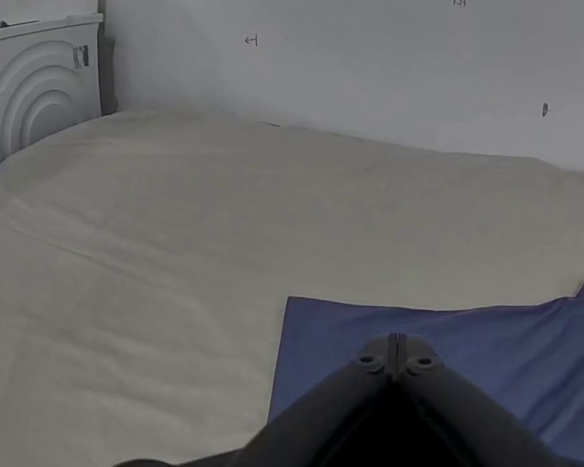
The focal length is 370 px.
What's the distance to pixel (x=106, y=306) from the camera position? 472 millimeters
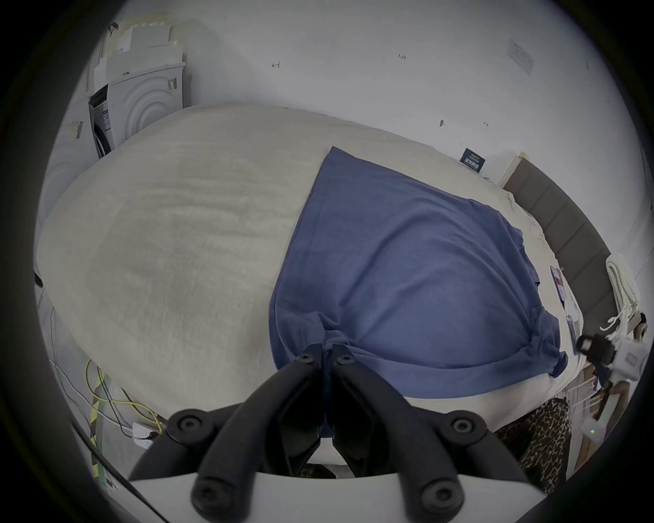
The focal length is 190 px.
What's the distance to pixel (x=352, y=250) from the camera position? 238 millimeters
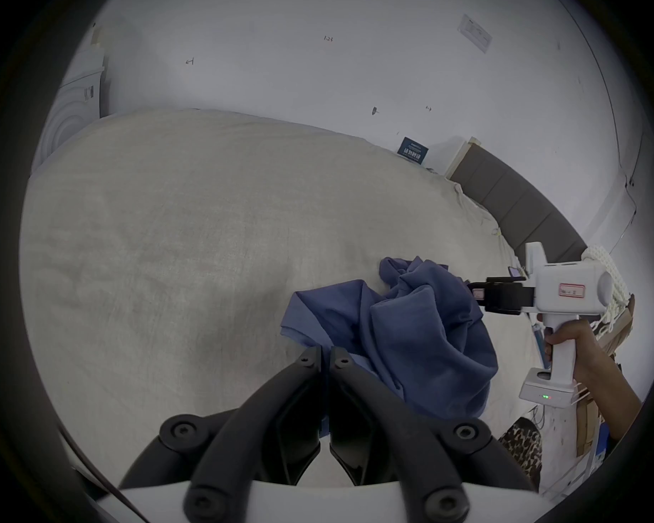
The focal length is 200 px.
What's the distance to pixel (x=328, y=239) from the camera position? 300 millimeters
